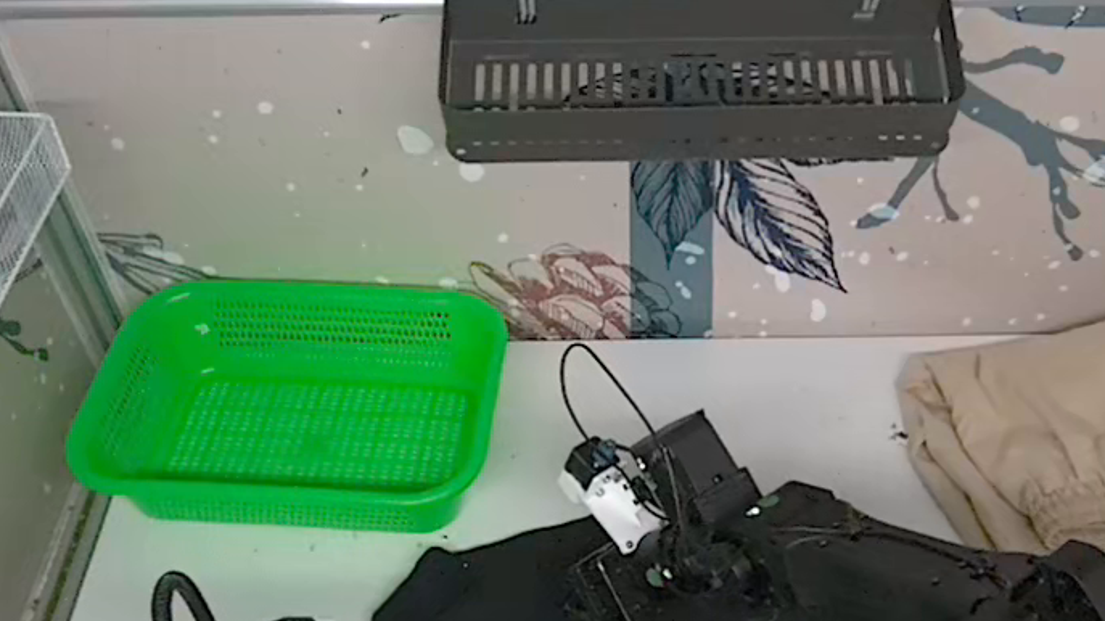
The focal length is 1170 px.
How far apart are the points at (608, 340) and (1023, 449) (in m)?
0.440
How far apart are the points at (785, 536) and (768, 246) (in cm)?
52.2
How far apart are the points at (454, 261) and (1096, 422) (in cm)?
65.3
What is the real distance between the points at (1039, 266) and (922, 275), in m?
0.119
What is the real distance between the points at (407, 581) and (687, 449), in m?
0.324
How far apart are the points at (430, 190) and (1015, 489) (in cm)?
62.2
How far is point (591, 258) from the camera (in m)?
1.193
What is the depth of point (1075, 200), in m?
1.146
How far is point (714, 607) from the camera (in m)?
0.905
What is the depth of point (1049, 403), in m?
1.128
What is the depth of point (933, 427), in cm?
113.2
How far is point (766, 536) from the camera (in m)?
0.752
